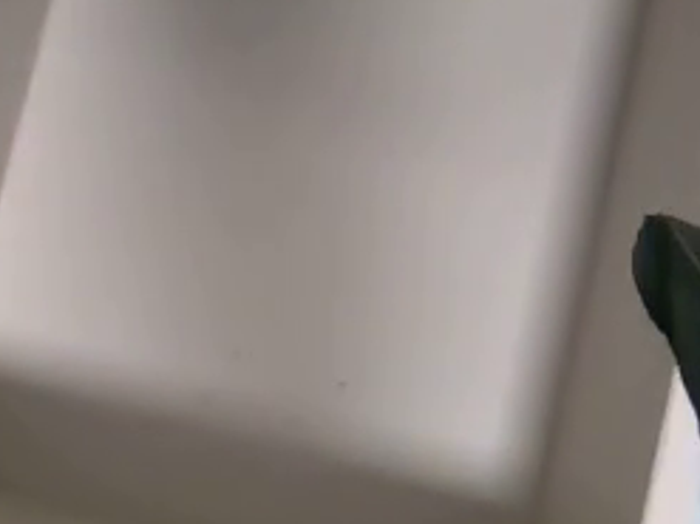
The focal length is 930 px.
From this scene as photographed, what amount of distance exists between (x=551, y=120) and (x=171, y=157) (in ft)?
0.655

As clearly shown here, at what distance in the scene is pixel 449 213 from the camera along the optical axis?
19.34 inches

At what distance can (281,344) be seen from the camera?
0.482 m

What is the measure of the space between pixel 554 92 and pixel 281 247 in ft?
0.539

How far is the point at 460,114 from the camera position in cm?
49.7

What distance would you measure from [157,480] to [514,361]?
19.4cm

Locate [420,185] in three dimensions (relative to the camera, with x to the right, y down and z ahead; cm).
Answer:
(3.5, -4.0, 49.2)

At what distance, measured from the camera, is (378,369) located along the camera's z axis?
48.4 cm

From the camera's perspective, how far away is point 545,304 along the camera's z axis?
1.609 ft

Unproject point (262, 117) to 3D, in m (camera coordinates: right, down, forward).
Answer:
(-0.048, -0.077, 0.488)

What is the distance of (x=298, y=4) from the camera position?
0.496 m

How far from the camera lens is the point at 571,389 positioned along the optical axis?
485 millimetres

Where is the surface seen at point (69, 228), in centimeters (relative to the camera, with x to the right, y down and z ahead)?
(-14.9, -1.8, 47.8)

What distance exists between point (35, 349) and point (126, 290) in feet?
0.191

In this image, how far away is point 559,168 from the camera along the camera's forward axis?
19.59 inches

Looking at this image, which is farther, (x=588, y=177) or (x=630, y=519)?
(x=588, y=177)

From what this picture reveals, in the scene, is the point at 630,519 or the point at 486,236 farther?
the point at 486,236

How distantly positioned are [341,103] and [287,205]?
0.201 feet

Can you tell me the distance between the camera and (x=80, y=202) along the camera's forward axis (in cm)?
47.8

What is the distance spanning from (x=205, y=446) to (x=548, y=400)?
17.7 centimetres
